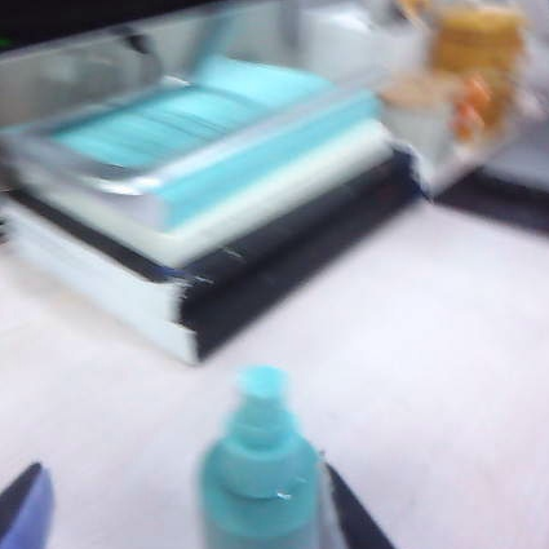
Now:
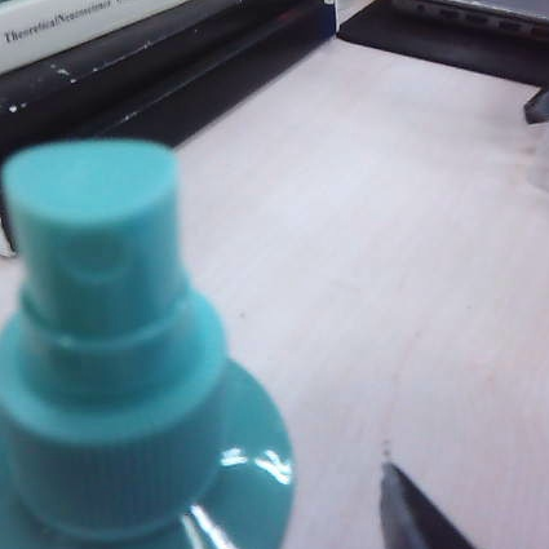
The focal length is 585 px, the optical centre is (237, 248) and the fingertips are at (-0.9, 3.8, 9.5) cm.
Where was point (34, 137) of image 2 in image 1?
[218, 295]
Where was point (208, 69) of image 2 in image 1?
[322, 239]
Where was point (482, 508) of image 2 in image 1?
out of view
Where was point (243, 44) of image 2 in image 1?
[350, 217]
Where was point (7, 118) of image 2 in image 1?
[207, 287]
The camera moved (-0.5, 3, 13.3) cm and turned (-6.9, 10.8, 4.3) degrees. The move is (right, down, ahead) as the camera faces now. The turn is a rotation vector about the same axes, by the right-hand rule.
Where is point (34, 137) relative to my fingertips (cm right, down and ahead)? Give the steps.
In image 1: (218, 295)
Lens distortion: small
With the camera's turn undone = (218, 295) rotated by (6.9, -10.8, -4.3) degrees = (107, 230)
Parallax in y = 230 - 137 = 93 px
Pixels from centre = 230 - 248 = -18 px
Depth = (focal length × move down - pixels from centre × move ahead) / parallax = (585 × 3 - (-18) × 13.3) / 93 = (1755 - (-239.4)) / 93 = 1994.4 / 93 = 21.4 cm
Right of the camera = (x - centre x) × depth / focal length = (34 - 237) × 21.4 / 585 = -7.4 cm
Down from the camera = (y - centre y) × depth / focal length = (137 - 248) × 21.4 / 585 = -4.1 cm
From the fingertips = (right, down, depth) - fingertips = (-7.4, -4.1, 21.4) - (-0.9, 3.8, 9.5) = (-6.5, -7.9, 11.9) cm
Is that point where the fingertips would close? no
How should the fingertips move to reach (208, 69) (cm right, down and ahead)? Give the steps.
In image 1: (322, 239)
Lens distortion: small
With the camera's turn undone = (322, 239) rotated by (6.9, -10.8, -4.3) degrees = (208, 166)
Parallax in y = 166 - 69 = 97 px
Pixels from centre = 166 - 248 = -82 px
Depth = (focal length × move down - pixels from centre × move ahead) / parallax = (585 × 3 - (-82) × 13.3) / 97 = (1755 - (-1090.6)) / 97 = 2845.6 / 97 = 29.3 cm
Right of the camera = (x - centre x) × depth / focal length = (208 - 237) × 29.3 / 585 = -1.5 cm
Down from the camera = (y - centre y) × depth / focal length = (69 - 248) × 29.3 / 585 = -9.0 cm
From the fingertips = (right, down, depth) - fingertips = (-1.5, -9.0, 29.3) - (-0.9, 3.8, 9.5) = (-0.6, -12.8, 19.8) cm
Is that point where the fingertips would close? no
